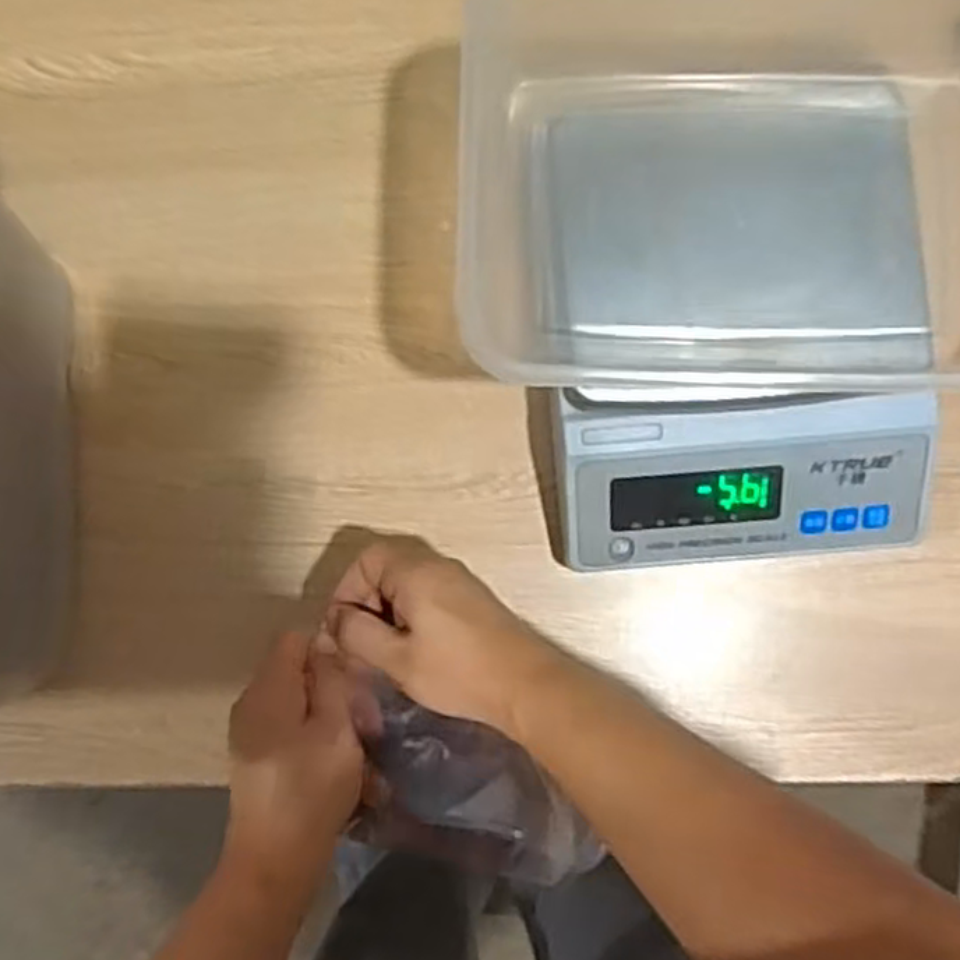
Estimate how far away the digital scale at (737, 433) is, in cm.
51.7
